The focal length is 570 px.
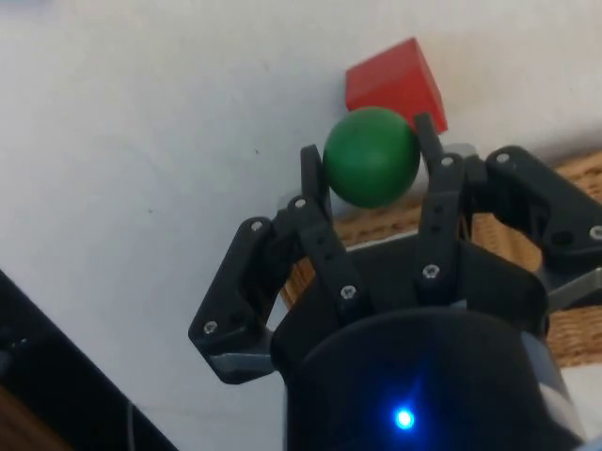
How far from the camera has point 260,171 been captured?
0.448 metres

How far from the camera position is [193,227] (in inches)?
19.37

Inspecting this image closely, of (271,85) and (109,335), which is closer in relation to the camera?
(271,85)

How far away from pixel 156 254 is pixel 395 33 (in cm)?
28.2

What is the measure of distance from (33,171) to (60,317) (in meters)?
0.180

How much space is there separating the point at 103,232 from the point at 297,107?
0.707 feet

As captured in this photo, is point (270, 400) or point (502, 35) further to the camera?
point (270, 400)

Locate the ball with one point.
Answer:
(372, 156)

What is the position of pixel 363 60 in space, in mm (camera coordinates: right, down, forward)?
(40, -117, 384)

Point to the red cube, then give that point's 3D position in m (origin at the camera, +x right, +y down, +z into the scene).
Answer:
(395, 84), at (0.055, -0.090, 0.341)

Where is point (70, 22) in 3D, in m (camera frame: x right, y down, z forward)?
(-0.156, -0.143, 0.386)

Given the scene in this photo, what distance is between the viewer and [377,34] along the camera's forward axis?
37.2 centimetres

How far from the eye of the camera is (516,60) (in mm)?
375

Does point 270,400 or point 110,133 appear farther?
point 270,400

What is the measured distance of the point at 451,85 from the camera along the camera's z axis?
390mm

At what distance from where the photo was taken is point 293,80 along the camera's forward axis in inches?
15.64

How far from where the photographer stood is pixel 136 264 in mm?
526

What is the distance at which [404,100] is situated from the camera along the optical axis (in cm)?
34.6

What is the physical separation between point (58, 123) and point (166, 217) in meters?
0.110
